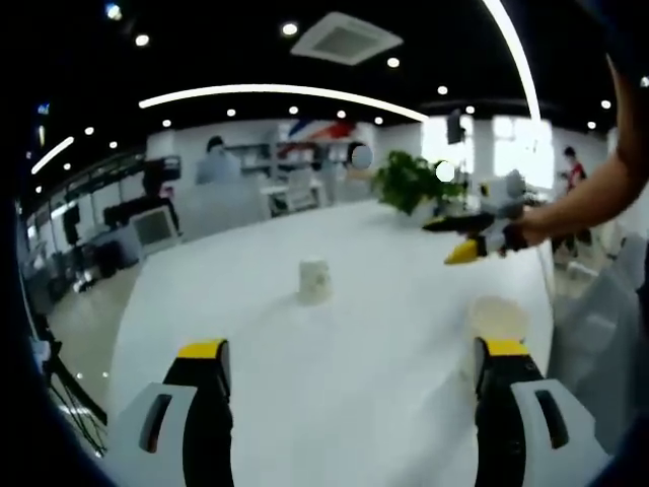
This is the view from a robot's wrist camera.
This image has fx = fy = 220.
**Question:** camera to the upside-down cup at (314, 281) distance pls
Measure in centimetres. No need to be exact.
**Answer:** 39 centimetres

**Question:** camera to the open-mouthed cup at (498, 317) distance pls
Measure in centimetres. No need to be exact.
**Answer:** 19 centimetres

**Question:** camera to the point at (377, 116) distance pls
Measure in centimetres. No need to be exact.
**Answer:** 600 centimetres

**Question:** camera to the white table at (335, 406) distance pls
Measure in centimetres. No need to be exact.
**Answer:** 20 centimetres

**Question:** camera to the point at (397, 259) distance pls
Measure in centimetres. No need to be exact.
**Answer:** 57 centimetres

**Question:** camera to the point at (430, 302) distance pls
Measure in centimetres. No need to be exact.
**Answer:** 38 centimetres

